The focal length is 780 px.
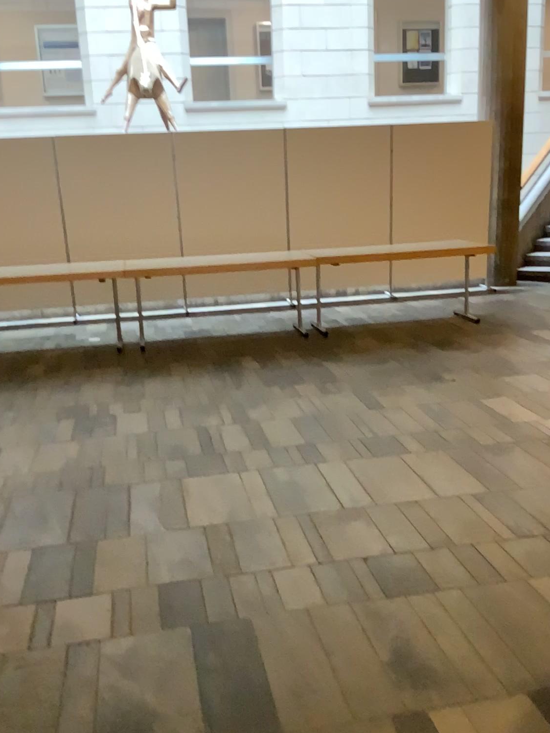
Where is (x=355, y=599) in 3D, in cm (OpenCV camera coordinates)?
(29, 83, 275)

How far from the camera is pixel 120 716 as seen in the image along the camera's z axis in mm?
2199

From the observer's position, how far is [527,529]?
10.6 feet

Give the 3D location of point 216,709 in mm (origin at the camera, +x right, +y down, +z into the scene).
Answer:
(-171, 990, 2212)

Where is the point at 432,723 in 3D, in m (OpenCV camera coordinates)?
(0.43, 0.98, 2.10)

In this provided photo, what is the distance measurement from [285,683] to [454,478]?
1766 mm

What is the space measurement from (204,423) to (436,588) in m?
2.33

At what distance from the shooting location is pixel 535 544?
3.09 meters

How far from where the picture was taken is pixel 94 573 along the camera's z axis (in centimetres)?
303

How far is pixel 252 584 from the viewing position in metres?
2.89

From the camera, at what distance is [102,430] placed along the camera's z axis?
476cm

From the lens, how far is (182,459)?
4.23m

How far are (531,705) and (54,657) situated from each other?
1.48 metres

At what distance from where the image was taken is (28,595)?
2882mm

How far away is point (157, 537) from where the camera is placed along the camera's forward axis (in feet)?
10.9
